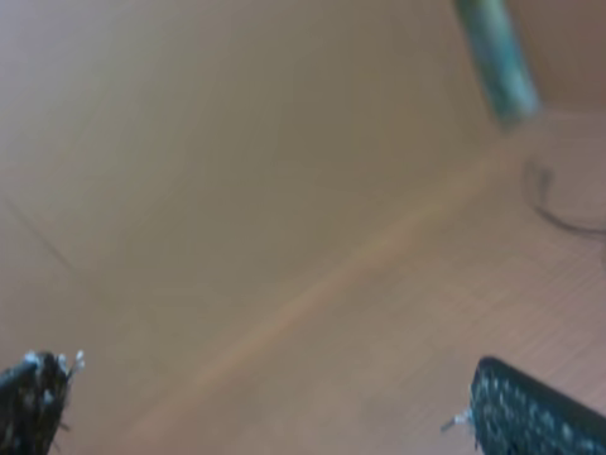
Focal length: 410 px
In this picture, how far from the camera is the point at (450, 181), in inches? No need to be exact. About 26 inches
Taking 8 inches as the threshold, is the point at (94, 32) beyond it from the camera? Yep
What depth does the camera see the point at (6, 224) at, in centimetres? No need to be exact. About 51 centimetres
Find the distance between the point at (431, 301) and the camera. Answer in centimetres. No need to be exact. About 50 centimetres
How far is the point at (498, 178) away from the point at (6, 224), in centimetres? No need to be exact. About 68 centimetres
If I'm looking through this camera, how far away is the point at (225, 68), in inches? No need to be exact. About 21 inches
